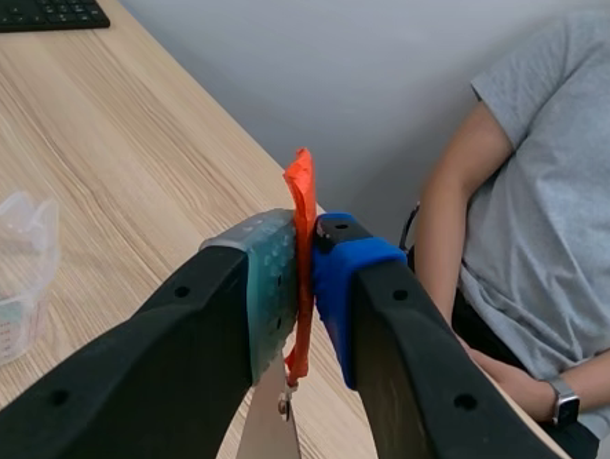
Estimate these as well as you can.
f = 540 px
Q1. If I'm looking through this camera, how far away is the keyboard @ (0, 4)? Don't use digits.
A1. seventy-one centimetres

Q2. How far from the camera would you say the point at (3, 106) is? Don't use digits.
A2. sixty-one centimetres

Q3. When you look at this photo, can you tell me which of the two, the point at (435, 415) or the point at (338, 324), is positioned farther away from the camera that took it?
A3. the point at (338, 324)

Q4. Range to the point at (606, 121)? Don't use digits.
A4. seventy-one centimetres

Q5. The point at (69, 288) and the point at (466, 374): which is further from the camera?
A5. the point at (69, 288)

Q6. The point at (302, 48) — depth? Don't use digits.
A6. ninety-two centimetres

